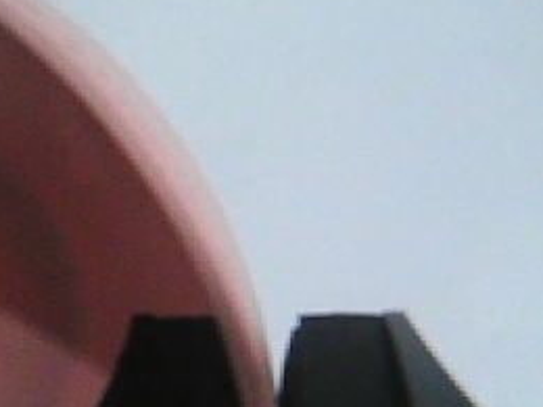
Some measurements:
Input: At what distance from the camera does the surface at [249, 67] appear (inches)? Number only.
Output: 13.0
Input: What distance separates the surface at [477, 80] from the camera (inches)? Number only.
Output: 14.4
Input: The surface at [90, 330] is how far from the camera (inches)? Number only.
Output: 6.5
Input: I'm trying to figure out how much farther back the surface at [518, 372] is than the surface at [366, 364]. Any idea (inches)? Number only.
Output: 10.3
Input: What is the distance between the camera and the surface at [234, 207] (inches)? Number only.
Output: 12.8
Input: camera to the surface at [535, 205] distance pls
Answer in inches. Number only.
Output: 14.7
